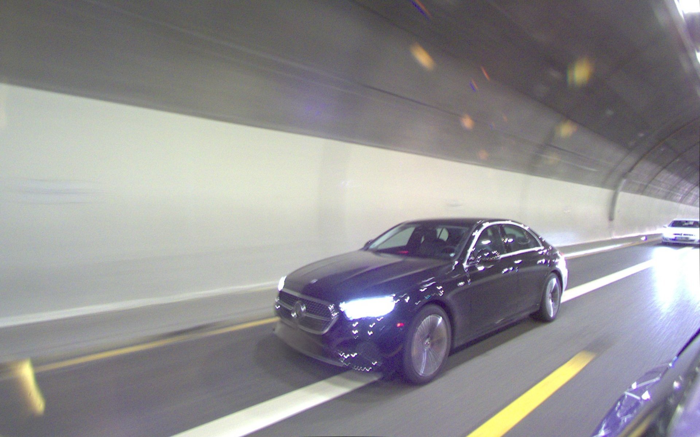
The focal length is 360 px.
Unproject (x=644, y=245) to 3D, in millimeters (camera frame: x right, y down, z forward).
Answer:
(14942, 1512, 18077)

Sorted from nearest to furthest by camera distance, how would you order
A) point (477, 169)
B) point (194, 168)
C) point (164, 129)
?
1. point (164, 129)
2. point (194, 168)
3. point (477, 169)

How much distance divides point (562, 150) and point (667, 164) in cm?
1778

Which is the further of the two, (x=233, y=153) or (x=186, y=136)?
(x=233, y=153)

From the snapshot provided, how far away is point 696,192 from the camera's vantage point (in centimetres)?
4109

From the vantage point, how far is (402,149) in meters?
9.48

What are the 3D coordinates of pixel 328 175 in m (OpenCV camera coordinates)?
(-0.38, -0.84, 8.16)

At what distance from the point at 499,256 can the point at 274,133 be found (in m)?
4.83

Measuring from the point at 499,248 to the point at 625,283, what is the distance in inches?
241

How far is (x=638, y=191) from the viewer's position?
86.0ft

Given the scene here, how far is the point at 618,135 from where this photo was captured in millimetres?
17328

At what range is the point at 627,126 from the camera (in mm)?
17208

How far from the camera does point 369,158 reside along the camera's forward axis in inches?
349

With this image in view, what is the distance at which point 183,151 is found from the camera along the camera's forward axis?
6130 mm

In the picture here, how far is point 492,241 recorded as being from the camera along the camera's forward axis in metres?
4.69

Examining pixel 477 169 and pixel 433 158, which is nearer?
pixel 433 158

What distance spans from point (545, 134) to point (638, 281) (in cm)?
694

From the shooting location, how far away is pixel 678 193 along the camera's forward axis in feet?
117

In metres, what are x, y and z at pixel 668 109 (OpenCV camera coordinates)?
(15.80, -4.93, 17.68)

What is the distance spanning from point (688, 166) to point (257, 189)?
38.0 metres

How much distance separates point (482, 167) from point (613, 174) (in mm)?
14108

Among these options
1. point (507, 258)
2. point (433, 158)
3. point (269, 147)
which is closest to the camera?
point (507, 258)

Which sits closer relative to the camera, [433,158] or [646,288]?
[646,288]
